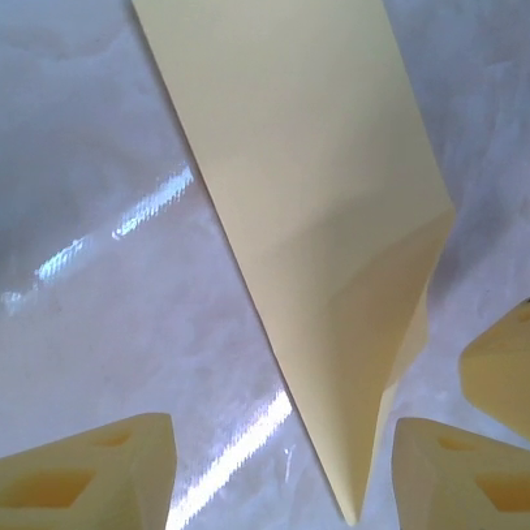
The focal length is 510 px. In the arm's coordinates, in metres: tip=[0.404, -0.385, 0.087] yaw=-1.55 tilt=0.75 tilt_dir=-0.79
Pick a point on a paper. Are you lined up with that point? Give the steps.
Paper: pixel (281, 67)
Spot straight below the gripper: (154, 375)
Error right in the picture ~ 0.042 m
Error up in the picture ~ 0.101 m
Picture right, in the arm's axes = (cos(yaw), sin(yaw)) = (cos(-1.55), sin(-1.55)) = (0.021, -1.000)
Picture up, in the arm's axes = (-sin(yaw), cos(yaw)) = (1.000, 0.021)
Move = error right * picture right + error up * picture up = 0.042 * (0.021, -1.000) + 0.101 * (1.000, 0.021) = (0.102, -0.040) m
Target = tip + move = (0.404, -0.385) + (0.102, -0.040) = (0.506, -0.425) m
Length of the move = sqrt(0.102**2 + (-0.040)**2) = 0.110 m
Lined up (within 0.02 m)? 0.110 >= 0.02, so no
